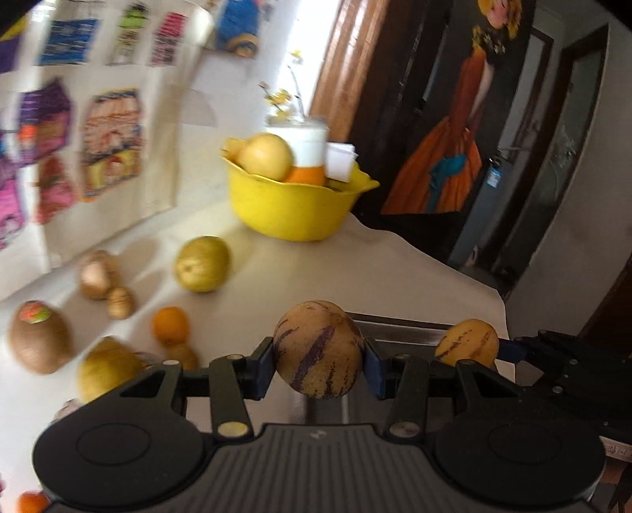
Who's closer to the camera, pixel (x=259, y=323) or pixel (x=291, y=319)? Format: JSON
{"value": "pixel (x=291, y=319)"}
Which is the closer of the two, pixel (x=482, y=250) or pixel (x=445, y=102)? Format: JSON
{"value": "pixel (x=445, y=102)"}
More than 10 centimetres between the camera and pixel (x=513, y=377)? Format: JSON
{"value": true}
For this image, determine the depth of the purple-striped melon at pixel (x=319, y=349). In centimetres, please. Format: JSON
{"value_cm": 12.4}
